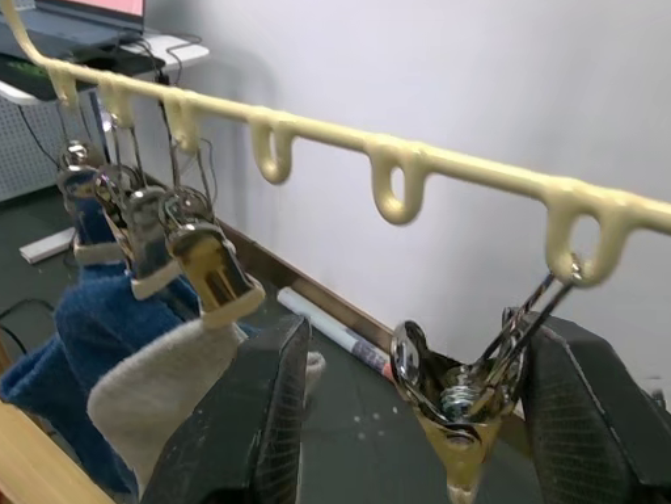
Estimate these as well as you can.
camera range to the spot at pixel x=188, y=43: 117 centimeters
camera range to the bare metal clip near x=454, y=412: 9 centimeters
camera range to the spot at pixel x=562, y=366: 8 centimeters
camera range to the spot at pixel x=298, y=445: 8 centimeters
